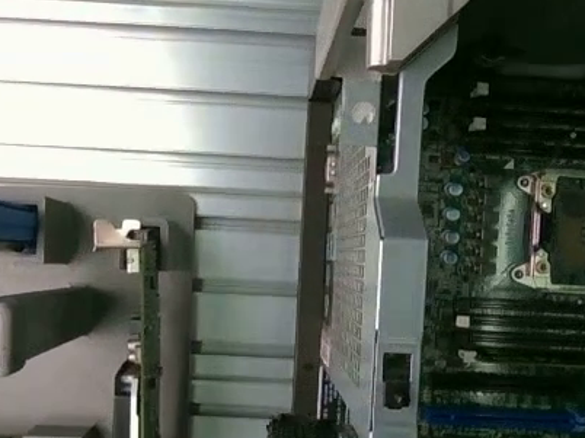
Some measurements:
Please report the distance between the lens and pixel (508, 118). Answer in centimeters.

35.6 cm

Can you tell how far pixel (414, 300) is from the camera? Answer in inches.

7.8 in

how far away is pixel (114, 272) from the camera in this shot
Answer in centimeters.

35.7 cm

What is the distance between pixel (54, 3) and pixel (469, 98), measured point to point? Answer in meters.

0.264 m

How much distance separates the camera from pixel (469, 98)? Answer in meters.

0.353 m

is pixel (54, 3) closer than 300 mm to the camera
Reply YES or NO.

NO

